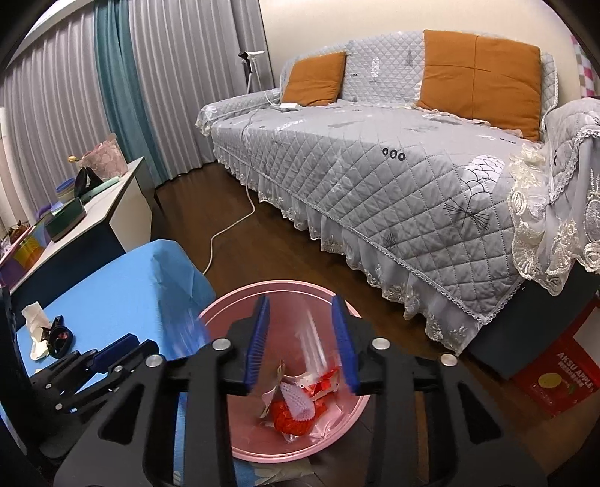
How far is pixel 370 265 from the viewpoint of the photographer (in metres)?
0.546

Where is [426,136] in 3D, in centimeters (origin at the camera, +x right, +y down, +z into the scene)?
(25.4, -22.1, 37.4)

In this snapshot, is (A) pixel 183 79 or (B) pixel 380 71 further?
(A) pixel 183 79

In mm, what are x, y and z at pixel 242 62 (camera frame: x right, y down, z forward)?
(-583, -1854, 1722)

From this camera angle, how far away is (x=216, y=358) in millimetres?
67

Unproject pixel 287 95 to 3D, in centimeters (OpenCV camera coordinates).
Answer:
(-8.4, -101.2, 131.2)

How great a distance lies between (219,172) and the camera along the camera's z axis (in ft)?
5.818

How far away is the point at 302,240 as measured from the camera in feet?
2.878

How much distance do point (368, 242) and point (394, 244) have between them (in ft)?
0.267

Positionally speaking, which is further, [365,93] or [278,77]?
[278,77]

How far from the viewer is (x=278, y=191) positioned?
0.831 m

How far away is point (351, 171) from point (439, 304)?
325mm

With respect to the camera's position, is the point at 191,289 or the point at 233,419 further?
the point at 191,289

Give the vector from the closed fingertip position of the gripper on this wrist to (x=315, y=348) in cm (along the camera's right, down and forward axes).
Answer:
(2.6, 14.1, 24.2)

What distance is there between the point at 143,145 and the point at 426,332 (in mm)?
2358

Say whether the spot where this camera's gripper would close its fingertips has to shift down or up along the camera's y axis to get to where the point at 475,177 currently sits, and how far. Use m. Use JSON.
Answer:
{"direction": "up", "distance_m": 0.133}

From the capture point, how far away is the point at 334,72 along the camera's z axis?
104.0cm

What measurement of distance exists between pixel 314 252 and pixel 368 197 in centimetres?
39.4

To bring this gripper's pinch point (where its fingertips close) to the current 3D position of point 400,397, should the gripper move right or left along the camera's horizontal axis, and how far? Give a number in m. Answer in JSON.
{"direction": "right", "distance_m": 0.027}

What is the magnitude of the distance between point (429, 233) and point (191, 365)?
38.8 cm

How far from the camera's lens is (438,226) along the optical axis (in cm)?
32.4

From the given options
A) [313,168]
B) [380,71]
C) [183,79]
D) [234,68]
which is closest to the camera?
[313,168]

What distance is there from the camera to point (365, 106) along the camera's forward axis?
826 mm

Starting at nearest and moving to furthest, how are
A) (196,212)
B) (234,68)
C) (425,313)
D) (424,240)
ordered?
(424,240) → (425,313) → (196,212) → (234,68)

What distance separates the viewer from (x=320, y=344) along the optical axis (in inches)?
14.32

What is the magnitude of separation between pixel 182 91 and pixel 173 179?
0.890 meters

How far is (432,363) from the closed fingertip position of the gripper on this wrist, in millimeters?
79
